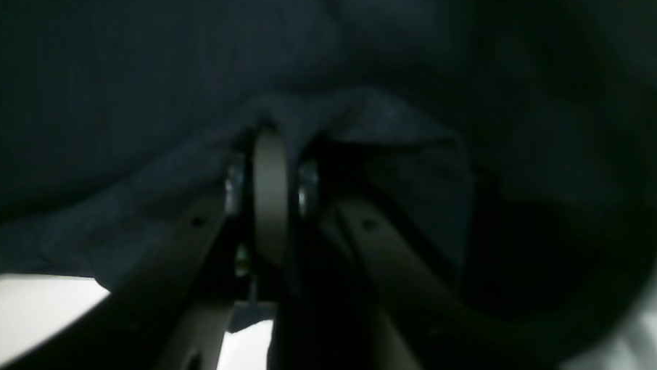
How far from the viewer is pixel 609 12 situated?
0.115 meters

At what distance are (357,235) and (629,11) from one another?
97 mm

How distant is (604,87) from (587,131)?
1.2 cm

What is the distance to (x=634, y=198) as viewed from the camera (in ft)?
0.389

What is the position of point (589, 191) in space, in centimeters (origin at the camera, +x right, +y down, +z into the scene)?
(7.3, 0.2, 12.0)

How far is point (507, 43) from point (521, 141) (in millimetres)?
29

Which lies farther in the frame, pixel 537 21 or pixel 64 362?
pixel 537 21

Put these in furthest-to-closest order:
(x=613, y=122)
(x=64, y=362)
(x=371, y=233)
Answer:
(x=613, y=122)
(x=371, y=233)
(x=64, y=362)

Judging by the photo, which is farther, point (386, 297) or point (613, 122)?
point (613, 122)

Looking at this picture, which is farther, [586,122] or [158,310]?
[586,122]

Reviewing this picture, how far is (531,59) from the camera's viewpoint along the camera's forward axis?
4.80 inches

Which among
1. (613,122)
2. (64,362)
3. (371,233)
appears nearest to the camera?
(64,362)

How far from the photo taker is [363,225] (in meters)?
0.082

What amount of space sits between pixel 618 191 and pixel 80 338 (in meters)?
0.134

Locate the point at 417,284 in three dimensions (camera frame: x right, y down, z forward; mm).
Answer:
(15, 17, 69)

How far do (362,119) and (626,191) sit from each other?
0.245 feet

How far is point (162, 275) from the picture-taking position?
0.219 ft

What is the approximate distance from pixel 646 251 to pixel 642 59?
5.1cm

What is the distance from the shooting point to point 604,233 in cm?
12.0

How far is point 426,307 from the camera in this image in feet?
0.212

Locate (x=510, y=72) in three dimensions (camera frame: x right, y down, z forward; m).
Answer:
(0.052, -0.033, 0.124)

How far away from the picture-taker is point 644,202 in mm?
118

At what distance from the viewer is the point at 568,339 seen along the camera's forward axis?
0.124 metres
